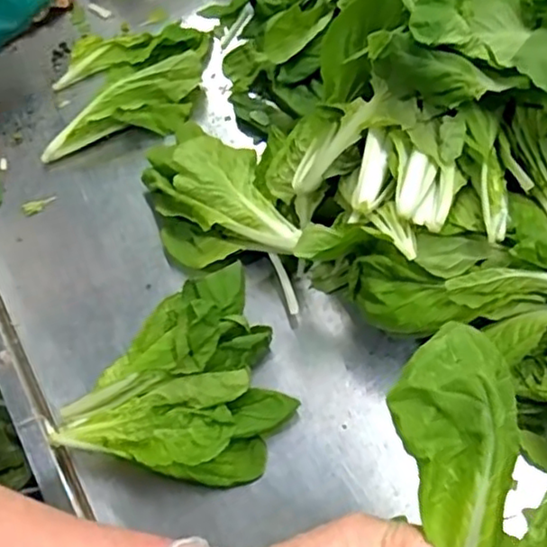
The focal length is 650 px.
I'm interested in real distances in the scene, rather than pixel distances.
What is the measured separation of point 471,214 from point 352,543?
244 millimetres

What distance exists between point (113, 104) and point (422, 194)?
37.5 centimetres

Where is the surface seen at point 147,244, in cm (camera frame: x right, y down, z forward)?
(-12.2, -2.8, 63.2)

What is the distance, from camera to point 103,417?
0.53m

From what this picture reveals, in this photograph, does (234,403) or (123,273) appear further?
(123,273)

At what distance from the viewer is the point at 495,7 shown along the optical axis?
0.43 m

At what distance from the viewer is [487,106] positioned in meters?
0.44

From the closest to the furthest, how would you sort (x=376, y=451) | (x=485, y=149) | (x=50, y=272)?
(x=485, y=149)
(x=376, y=451)
(x=50, y=272)

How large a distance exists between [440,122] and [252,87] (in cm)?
30.2

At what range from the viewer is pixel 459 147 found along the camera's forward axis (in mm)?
437

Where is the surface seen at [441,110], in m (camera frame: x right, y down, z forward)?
(0.115, -0.112, 0.445)

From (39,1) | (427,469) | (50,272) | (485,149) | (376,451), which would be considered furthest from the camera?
(39,1)

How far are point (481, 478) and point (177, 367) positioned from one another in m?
0.28

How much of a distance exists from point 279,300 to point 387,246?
0.15m

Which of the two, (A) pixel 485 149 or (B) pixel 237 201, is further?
(B) pixel 237 201

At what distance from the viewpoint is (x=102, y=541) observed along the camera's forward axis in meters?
0.31

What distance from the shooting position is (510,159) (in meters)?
0.45

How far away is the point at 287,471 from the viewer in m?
0.52

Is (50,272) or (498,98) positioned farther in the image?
(50,272)

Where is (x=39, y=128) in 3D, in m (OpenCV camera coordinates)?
(-0.264, -0.163, 0.735)

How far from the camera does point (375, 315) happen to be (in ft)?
1.57

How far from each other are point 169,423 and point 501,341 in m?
0.26

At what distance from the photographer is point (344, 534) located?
0.31 m
